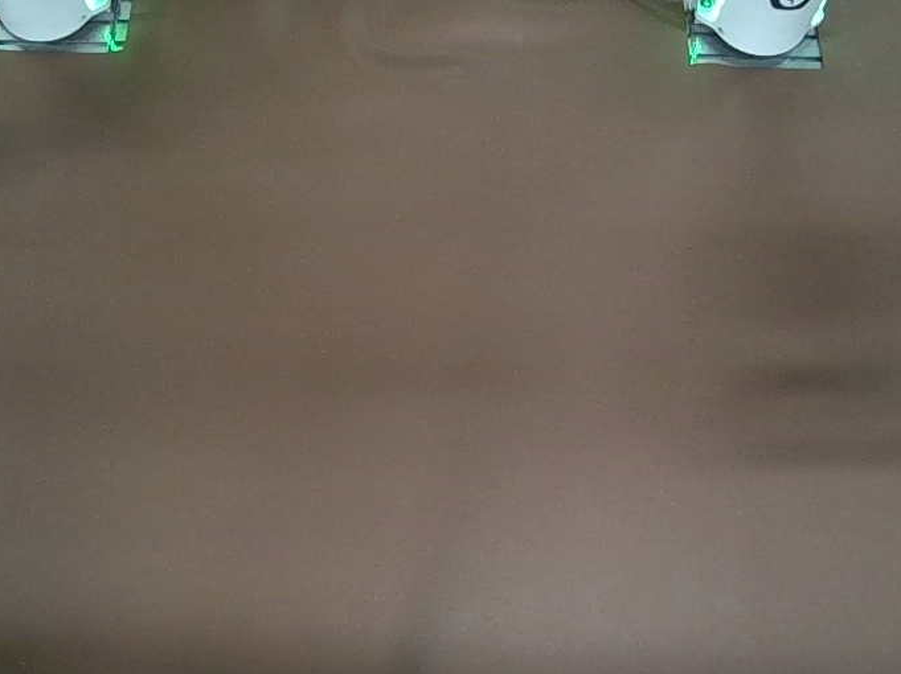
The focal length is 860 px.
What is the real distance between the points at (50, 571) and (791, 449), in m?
0.905
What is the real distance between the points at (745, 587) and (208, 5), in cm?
107.9
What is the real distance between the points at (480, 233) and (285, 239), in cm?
26.3
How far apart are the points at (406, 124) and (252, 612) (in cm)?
67.9
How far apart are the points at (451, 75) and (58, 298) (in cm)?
61.8
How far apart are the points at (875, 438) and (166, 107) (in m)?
1.036
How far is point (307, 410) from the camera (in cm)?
108.1
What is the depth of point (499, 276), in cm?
114.0
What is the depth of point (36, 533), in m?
1.029
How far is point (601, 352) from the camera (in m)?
1.103
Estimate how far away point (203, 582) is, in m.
1.014
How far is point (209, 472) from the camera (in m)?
1.054
